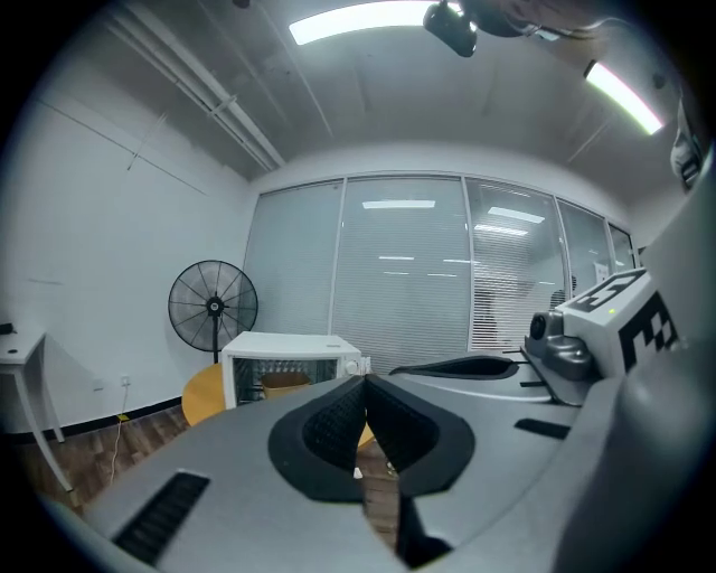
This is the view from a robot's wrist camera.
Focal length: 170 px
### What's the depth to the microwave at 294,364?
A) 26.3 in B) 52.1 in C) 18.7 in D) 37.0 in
A)

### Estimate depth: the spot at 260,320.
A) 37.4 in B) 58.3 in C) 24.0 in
B)

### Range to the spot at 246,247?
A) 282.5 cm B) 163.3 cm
B)

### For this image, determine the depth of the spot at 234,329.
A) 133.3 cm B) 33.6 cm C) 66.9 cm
A)

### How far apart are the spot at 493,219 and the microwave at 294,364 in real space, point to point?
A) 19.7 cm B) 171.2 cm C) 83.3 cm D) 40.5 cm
B)

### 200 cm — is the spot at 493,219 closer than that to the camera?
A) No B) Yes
B)

